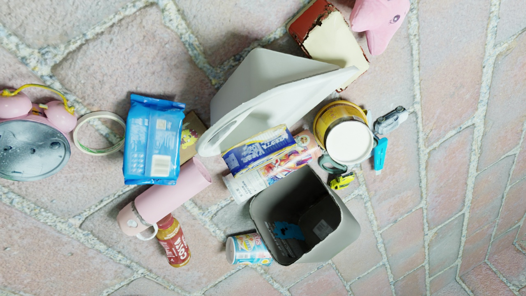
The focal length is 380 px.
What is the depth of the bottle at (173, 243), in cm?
85.8
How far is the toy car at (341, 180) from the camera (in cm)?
98.2
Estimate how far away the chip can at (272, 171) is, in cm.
82.4
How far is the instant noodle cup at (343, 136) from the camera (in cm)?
78.0
